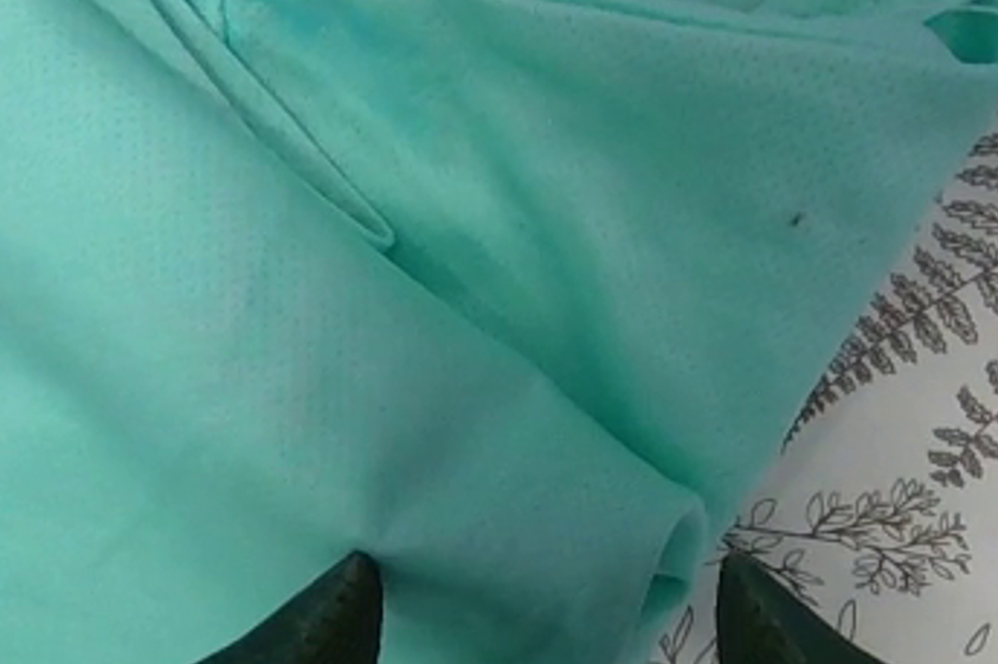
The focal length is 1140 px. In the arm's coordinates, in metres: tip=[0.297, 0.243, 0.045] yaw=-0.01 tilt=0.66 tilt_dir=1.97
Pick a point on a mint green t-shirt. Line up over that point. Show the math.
Mint green t-shirt: at (184, 189)
Where the gripper would land: (557, 564)
Gap right in the image ≈ -0.049 m
Gap up in the image ≈ 0.050 m
Image right, in the arm's axes = (cos(yaw), sin(yaw)) = (cos(-0.01), sin(-0.01)) = (1.000, -0.010)
Image up, in the arm's axes = (-sin(yaw), cos(yaw)) = (0.010, 1.000)
Move = gap right · image right + gap up · image up = -0.049 · (1.000, -0.010) + 0.050 · (0.010, 1.000) = (-0.049, 0.050) m
Goal = tip + move = (0.297, 0.243) + (-0.049, 0.050) = (0.248, 0.293) m
Length of the move = √((-0.049)² + 0.050²) = 0.070 m
Lined up to begin with (within 0.02 m)? 0.070 ≥ 0.02, so no
